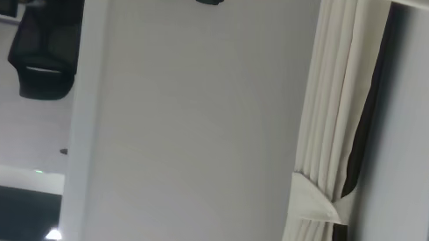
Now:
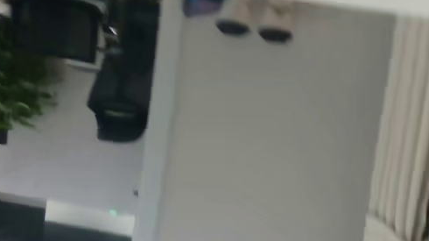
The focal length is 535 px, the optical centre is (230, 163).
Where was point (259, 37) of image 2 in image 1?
out of view
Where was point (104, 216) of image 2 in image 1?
[30, 175]
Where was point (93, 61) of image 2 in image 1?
[14, 14]
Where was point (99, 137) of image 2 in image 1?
[21, 93]
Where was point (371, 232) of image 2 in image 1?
[297, 191]
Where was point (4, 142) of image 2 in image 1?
out of view
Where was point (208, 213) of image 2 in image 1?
[141, 175]
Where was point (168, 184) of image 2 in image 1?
[100, 146]
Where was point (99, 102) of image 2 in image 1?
[20, 57]
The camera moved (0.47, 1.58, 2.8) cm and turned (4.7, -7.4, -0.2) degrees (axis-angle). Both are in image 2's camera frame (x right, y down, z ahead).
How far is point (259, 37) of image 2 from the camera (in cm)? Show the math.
Same point in image 1: out of view, so can't triangulate
Depth: about 121.9 cm
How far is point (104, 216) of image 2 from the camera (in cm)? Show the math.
Same point in image 1: (30, 175)
Lens distortion: small
With the camera's turn undone = (30, 175) rotated by (-4.7, 7.4, 0.2) degrees = (105, 217)
Disparity in x = 105 - 104 = 1 px, too small to triangulate
Depth: about 368.8 cm
